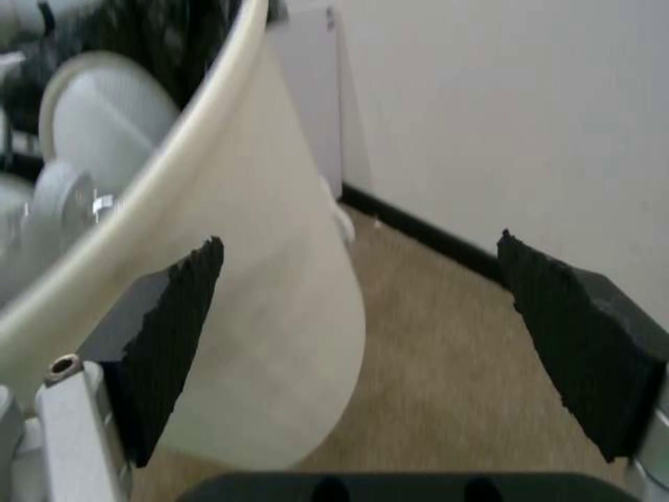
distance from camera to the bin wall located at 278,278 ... 8 in.
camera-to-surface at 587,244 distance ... 25 in.
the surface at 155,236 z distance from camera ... 6 in.
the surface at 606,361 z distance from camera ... 3 in.
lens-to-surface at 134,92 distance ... 11 in.
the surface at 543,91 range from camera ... 24 in.
